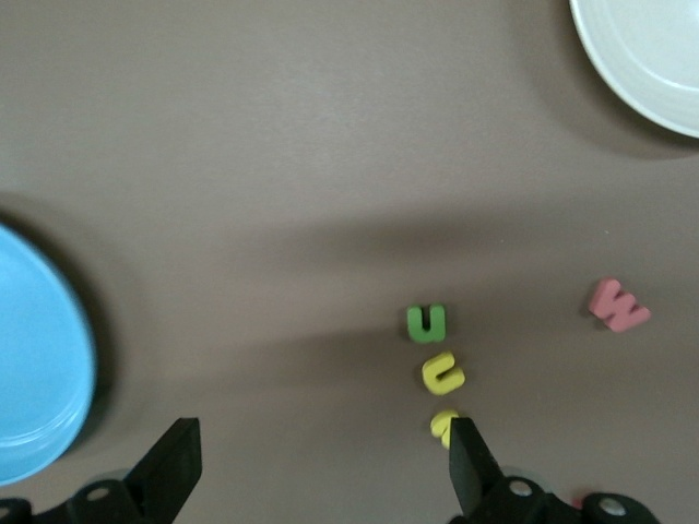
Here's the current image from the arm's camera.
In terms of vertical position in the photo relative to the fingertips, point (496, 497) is further down.
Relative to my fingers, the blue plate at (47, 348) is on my left.
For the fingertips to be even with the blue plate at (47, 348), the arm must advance 116 millimetres.
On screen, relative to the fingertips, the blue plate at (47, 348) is higher.
